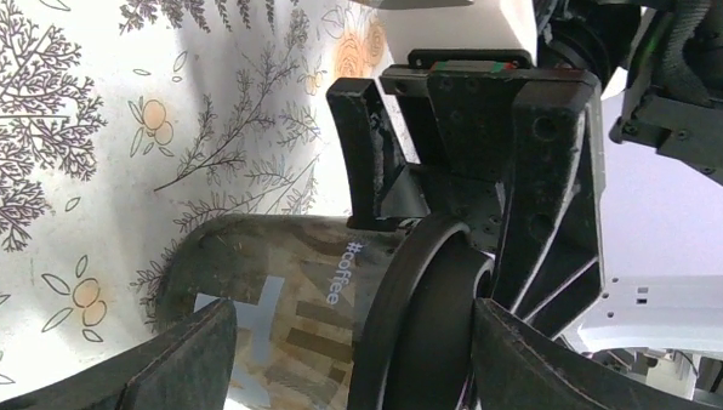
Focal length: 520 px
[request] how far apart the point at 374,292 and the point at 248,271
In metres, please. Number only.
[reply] 0.049
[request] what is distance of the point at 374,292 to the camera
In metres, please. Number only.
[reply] 0.149
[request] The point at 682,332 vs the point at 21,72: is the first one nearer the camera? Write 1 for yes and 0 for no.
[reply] 0
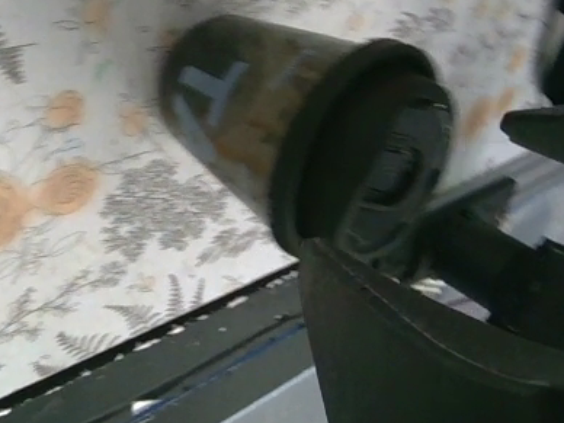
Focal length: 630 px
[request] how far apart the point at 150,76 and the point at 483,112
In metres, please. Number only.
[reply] 0.344
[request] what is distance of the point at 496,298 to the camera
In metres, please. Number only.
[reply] 0.541
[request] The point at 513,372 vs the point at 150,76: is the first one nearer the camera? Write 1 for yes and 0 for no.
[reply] 1
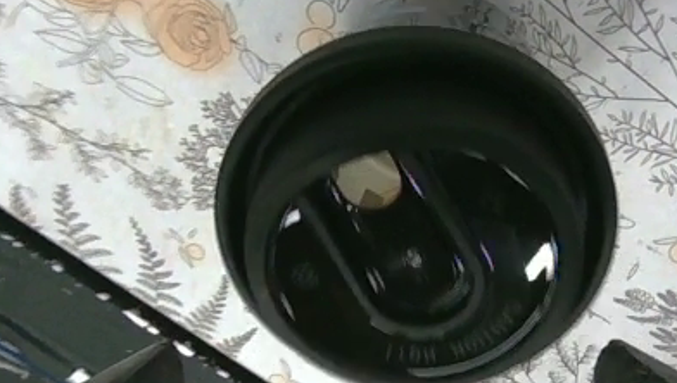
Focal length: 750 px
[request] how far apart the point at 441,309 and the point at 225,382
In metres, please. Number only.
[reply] 0.203
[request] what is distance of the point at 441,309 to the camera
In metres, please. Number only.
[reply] 0.159
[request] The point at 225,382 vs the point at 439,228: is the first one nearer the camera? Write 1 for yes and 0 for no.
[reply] 0
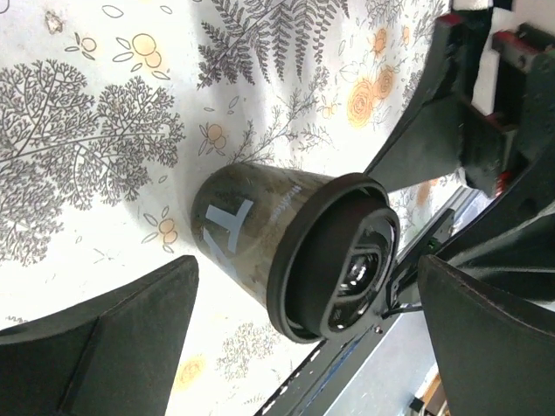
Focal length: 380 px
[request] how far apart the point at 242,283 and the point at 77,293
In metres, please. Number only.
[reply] 0.083
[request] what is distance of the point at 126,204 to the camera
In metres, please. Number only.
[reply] 0.202
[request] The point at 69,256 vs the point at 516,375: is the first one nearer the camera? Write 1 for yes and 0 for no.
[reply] 0
